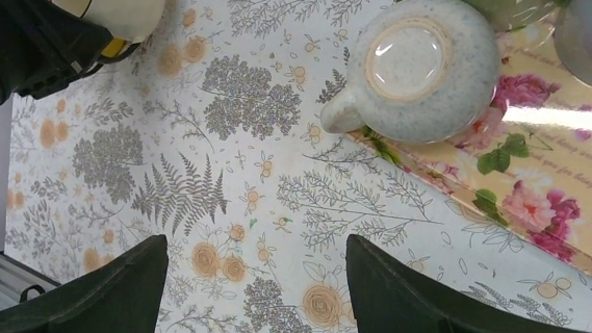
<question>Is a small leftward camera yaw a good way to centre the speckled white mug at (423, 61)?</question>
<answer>no</answer>
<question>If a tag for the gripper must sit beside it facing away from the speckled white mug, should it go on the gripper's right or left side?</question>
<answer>left</answer>
